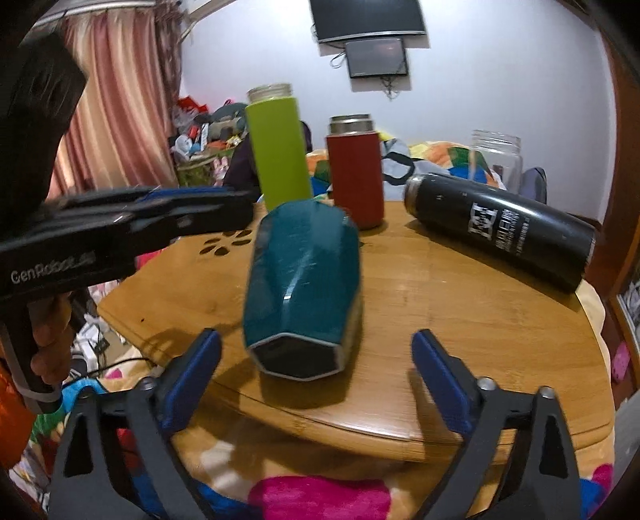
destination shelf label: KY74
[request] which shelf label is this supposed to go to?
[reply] it's supposed to go to the shelf labelled KY74.
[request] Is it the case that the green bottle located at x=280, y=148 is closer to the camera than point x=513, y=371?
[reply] nope
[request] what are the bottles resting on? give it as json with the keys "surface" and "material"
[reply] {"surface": "table", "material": "wood"}
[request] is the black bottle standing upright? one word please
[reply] no
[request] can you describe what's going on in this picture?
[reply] a black gripper is reaching toward a small wooden table with several bottles and containers on it, some standing and some lying down. there's colourful fabric around the table, and a striped curtain and a pale wall with a dark screen in the background.
